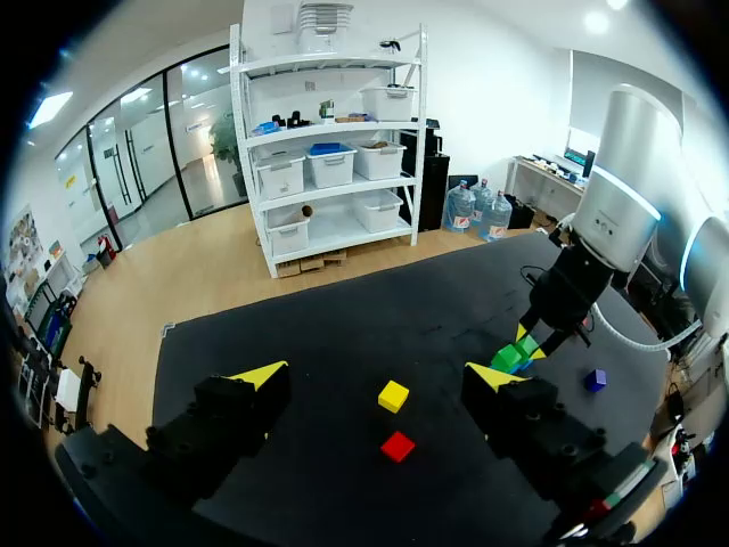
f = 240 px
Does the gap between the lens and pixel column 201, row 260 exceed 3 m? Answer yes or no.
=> No.
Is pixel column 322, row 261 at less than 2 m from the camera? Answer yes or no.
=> Yes.
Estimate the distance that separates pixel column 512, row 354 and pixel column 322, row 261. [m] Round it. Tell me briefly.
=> Around 1.5 m.
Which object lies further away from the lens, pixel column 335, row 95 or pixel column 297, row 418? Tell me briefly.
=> Pixel column 335, row 95 is the more distant one.
